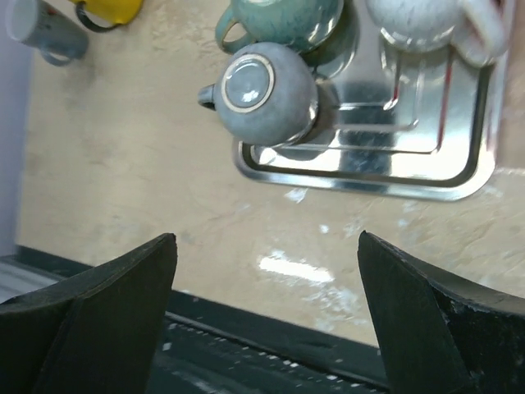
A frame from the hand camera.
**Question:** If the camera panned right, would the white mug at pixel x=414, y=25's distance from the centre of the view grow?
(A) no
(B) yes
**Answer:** A

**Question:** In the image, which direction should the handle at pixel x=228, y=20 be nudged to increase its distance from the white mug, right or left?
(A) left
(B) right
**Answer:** A

